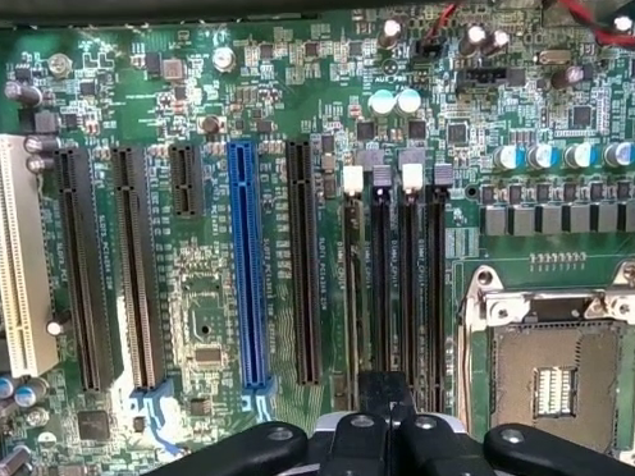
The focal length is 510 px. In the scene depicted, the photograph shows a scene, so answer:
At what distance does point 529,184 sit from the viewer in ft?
0.605

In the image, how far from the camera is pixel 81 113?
7.40 inches

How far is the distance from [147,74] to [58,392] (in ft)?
0.418

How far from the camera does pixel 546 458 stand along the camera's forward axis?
0.093 meters

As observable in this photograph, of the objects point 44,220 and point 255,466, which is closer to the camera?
point 255,466

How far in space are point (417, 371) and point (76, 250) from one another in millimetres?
135

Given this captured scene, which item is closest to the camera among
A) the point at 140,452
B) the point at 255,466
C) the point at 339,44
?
the point at 255,466

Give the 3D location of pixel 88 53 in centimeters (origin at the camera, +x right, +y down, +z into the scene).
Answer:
(-8.1, -6.6, 18.5)

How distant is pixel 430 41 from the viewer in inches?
6.35

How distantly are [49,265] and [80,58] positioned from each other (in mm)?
77

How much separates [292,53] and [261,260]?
0.076 m

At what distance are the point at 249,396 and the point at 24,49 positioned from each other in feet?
0.486

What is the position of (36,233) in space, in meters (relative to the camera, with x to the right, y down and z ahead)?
(-0.102, -0.002, 0.188)

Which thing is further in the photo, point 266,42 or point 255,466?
point 266,42

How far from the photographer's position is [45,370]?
0.189 m

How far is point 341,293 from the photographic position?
0.192 m

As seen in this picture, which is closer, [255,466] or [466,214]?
[255,466]

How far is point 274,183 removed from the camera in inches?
7.41

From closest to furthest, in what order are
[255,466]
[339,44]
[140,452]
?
1. [255,466]
2. [339,44]
3. [140,452]

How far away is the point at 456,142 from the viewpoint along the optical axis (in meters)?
0.183

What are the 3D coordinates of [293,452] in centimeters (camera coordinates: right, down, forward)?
(-0.5, 4.3, 10.0)

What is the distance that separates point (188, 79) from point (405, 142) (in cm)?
8.1

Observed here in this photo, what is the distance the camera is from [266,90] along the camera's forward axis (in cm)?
18.4
